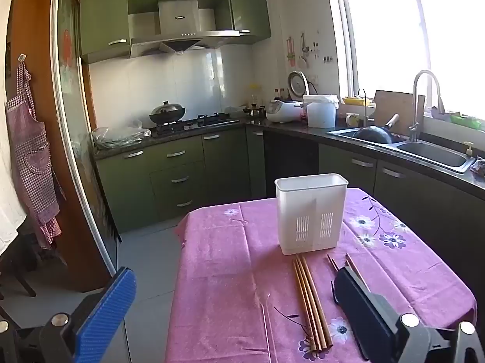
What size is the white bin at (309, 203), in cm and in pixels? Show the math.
Physical span ≈ 16.3 cm
Edges: (310, 175), (315, 250)
Apparent span = √((315 − 310)² + (250 − 175)²) = 75 px
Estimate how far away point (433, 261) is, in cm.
39.5
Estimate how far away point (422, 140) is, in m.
1.039
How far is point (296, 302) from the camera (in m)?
0.387
